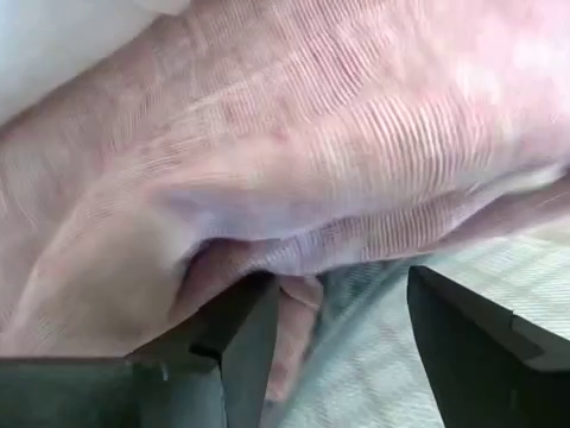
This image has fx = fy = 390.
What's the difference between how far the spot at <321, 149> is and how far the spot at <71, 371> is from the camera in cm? 4.6 cm.
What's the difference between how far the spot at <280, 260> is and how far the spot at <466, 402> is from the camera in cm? 2.4 cm.
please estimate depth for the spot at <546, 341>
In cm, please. 6.2 cm.
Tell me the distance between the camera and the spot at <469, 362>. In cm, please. 7.0 cm.
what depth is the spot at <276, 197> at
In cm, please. 8.2 cm.
